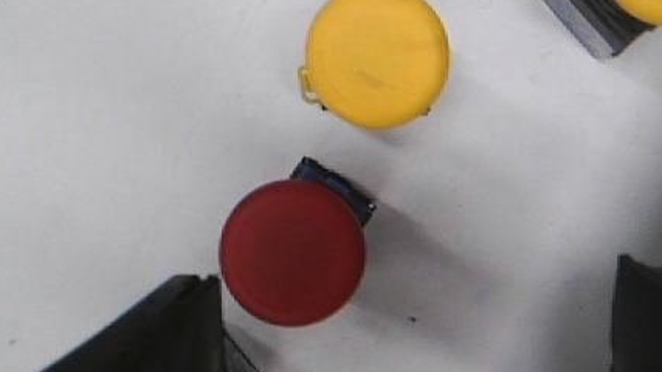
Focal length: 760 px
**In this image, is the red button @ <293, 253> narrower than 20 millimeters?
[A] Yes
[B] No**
[B]

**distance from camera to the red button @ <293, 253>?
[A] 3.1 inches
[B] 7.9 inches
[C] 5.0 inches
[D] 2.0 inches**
[B]

